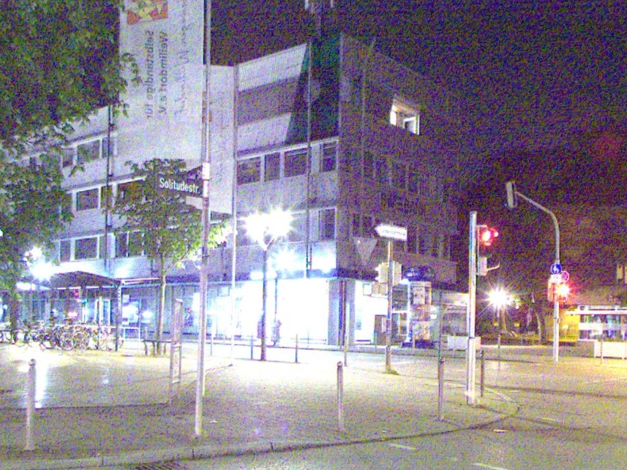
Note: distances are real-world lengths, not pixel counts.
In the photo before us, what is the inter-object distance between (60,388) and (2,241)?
62.1 ft

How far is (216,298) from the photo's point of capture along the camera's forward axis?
4616 centimetres

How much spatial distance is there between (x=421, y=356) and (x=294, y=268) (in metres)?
14.1

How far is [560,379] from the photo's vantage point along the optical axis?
60.6ft

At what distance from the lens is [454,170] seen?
161ft

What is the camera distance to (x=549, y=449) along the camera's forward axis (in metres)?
8.23

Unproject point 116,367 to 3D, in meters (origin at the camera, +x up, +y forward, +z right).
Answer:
(-2.96, 16.33, -4.60)

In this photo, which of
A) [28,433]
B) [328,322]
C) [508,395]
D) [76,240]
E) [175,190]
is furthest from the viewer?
[76,240]

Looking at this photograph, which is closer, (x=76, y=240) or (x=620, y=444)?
(x=620, y=444)

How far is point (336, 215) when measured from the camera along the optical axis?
130 ft

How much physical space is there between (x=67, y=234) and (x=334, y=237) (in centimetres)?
2523

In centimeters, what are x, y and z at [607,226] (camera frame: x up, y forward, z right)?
(44, 5043, 1972)

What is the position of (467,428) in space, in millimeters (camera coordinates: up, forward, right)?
(-2562, 9870, 2117)

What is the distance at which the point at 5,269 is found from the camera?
1168 inches

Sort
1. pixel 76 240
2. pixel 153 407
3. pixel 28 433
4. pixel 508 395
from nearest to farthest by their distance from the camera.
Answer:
pixel 28 433, pixel 153 407, pixel 508 395, pixel 76 240

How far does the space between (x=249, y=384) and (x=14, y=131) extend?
6.42 metres

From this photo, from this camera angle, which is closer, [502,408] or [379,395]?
[502,408]

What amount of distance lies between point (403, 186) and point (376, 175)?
1.88 meters

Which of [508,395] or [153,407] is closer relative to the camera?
[153,407]

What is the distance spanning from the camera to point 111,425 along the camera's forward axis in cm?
852

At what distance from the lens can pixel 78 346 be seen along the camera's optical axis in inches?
926

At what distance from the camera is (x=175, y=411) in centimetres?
1004

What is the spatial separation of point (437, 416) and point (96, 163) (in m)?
45.8
